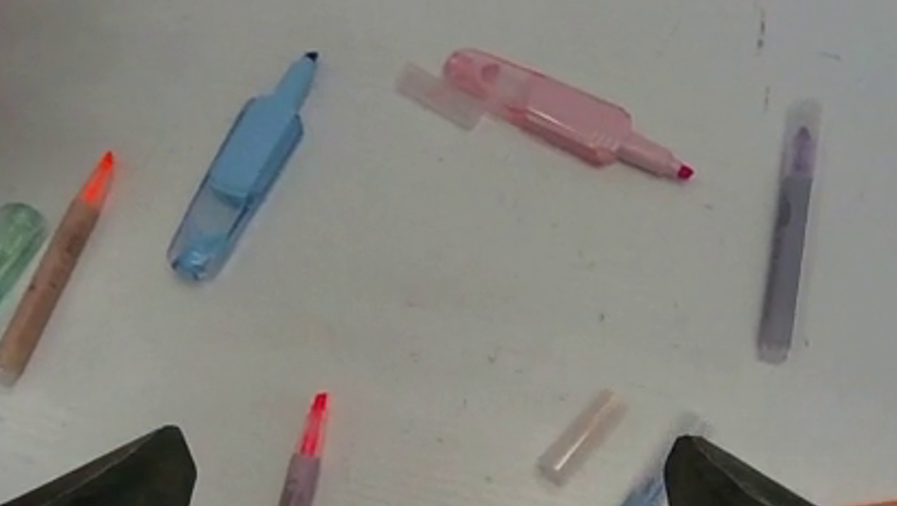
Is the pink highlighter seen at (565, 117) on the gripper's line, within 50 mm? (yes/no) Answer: no
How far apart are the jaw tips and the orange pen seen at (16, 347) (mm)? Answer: ~253 mm
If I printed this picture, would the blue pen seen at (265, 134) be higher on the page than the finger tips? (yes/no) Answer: yes
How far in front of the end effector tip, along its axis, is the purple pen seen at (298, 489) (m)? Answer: ~0.08 m
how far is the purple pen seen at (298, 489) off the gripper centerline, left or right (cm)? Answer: 5 cm left
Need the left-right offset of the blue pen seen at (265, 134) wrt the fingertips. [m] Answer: 0.08 m left
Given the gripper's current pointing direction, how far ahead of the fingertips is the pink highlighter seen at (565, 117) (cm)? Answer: ~23 cm
